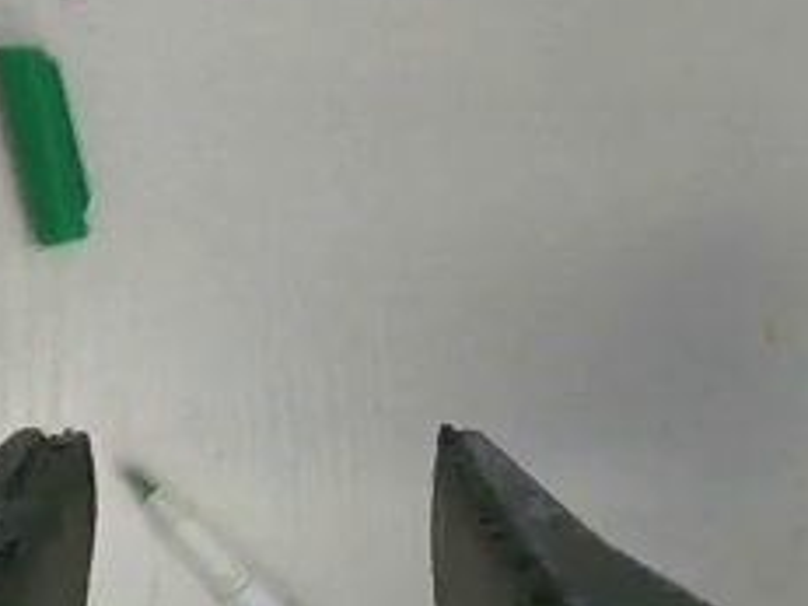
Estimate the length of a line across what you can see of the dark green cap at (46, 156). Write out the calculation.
Real size ~ 4.0 cm
Edge pixels: (19, 46), (68, 240)
Size in the image = sqrt((68 - 19)**2 + (240 - 46)**2) = 200 px
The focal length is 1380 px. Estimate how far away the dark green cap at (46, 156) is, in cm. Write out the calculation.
Depth = focal length * real size / size in the image = 1380 * 4.0 / 200 = 27.6 cm
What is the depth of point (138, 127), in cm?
29.9
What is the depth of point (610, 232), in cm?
35.3
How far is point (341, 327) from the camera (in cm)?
31.9
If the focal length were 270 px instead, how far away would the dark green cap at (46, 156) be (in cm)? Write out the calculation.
Depth = focal length * real size / size in the image = 270 * 4.0 / 200 = 5.4 cm
